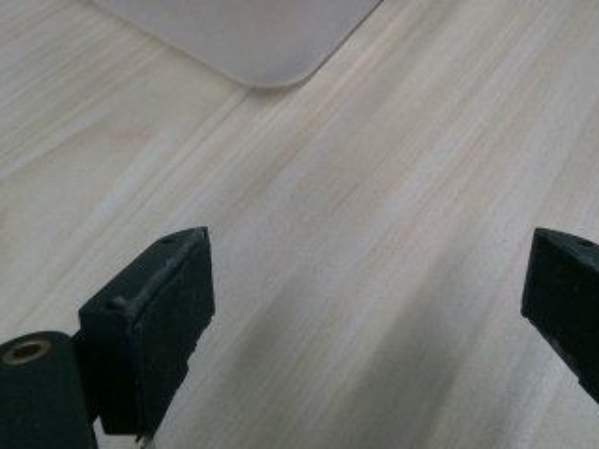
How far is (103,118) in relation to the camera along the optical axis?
0.531 feet

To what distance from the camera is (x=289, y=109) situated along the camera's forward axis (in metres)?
0.161

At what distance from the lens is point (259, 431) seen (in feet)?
0.375

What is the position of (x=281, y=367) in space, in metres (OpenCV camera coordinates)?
(-0.005, 0.042, 0.121)

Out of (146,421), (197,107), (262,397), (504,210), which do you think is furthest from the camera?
(197,107)

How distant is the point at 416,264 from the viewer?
5.20 inches

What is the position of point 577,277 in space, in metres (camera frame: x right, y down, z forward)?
(0.046, 0.009, 0.063)

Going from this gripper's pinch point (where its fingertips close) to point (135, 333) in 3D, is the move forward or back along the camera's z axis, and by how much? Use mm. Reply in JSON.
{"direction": "back", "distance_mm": 46}

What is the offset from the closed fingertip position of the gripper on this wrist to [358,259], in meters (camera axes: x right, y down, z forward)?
(0.001, 0.004, 0.022)

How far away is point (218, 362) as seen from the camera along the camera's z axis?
0.123 meters

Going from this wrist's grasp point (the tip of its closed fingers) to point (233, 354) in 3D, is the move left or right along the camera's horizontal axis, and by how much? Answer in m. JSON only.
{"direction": "left", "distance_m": 0.039}

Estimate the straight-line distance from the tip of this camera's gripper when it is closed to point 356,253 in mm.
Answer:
23

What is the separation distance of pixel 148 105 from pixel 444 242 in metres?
0.123

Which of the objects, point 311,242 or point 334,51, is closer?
point 311,242

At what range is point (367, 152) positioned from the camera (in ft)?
0.495

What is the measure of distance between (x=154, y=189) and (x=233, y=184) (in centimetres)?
2.8

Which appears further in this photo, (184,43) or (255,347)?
(184,43)

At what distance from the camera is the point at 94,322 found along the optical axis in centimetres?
6.7

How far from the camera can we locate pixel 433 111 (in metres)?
0.157

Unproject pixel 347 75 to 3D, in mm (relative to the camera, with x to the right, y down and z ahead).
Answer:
(20, -61, 166)

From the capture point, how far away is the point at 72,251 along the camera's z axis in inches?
5.50

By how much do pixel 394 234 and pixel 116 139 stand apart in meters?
0.108

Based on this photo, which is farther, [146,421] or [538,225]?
[538,225]

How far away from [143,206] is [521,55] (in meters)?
0.166

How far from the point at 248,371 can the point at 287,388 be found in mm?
13

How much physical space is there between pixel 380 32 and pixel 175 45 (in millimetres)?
88

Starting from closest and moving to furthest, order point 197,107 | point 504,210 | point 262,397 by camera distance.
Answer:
point 262,397
point 504,210
point 197,107
